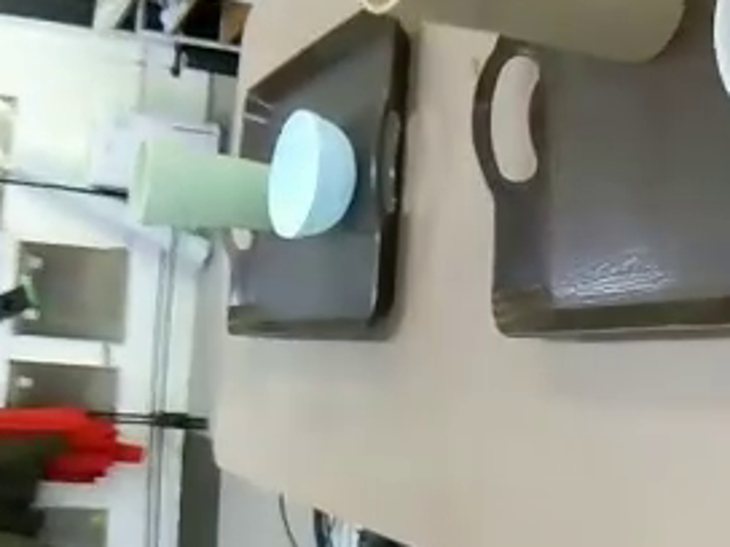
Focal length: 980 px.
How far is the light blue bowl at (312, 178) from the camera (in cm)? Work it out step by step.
Actual size ≈ 10.4 cm
Opposite edges: (312, 113), (312, 234)
Size in pixels = 234 - 113 = 121 px
Depth = focal length × actual size / size in pixels = 980 × 10.4 / 121 = 84.2 cm
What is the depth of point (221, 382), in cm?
118.0
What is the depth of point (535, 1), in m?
0.445
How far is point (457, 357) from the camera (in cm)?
69.1
